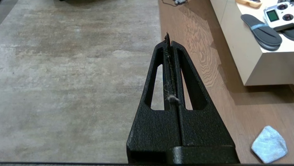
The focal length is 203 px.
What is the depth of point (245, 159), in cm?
100.1
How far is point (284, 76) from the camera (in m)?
1.156
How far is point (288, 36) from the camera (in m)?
1.040
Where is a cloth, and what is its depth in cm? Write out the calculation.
Location: (269, 145)
Endpoints: (258, 158), (281, 135)
Size in the image = √((281 - 258)² + (158 - 135)²) = 33 px
Real size ≈ 16.8 cm
Depth = focal length · real size / size in the image = 203 · 16.8 / 33 = 103.3 cm
